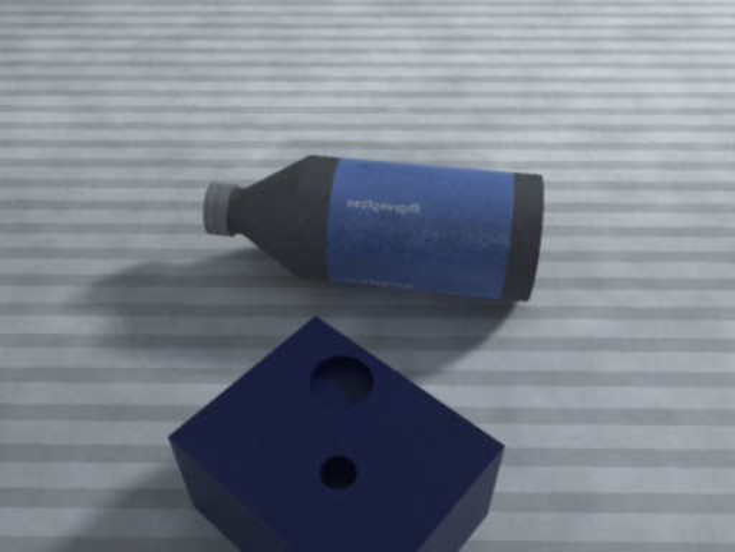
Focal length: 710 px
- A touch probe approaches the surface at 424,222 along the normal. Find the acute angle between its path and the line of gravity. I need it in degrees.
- 43 degrees
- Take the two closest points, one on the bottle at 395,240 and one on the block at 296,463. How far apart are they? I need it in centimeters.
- 6 cm
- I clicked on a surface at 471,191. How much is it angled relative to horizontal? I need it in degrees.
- 11 degrees
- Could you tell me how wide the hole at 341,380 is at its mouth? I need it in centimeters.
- 3 cm
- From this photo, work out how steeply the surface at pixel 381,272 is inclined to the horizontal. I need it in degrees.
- 84 degrees
